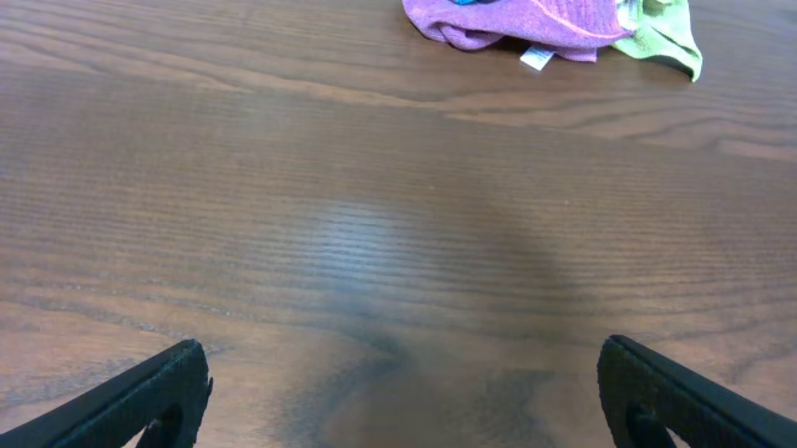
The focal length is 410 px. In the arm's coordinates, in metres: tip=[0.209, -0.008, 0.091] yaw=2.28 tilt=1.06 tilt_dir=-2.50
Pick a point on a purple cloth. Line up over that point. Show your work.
Purple cloth: at (574, 25)
Going straight down, the gripper lands at: (367, 435)
Offset right in the picture ≈ 0.151 m
Offset up in the picture ≈ 0.295 m
Picture right, in the arm's axes = (cos(yaw), sin(yaw)) = (cos(2.28), sin(2.28)) = (-0.651, 0.759)
Picture up, in the arm's axes = (-sin(yaw), cos(yaw)) = (-0.759, -0.651)
Move = offset right × picture right + offset up × picture up = 0.151 × (-0.651, 0.759) + 0.295 × (-0.759, -0.651) = (-0.322, -0.077) m
Target = tip + move = (0.209, -0.008) + (-0.322, -0.077) = (-0.113, -0.085) m
Distance to move = √((-0.322)² + (-0.077)²) = 0.331 m
Already lined up (within 0.02 m)? 0.331 ≥ 0.02, so no
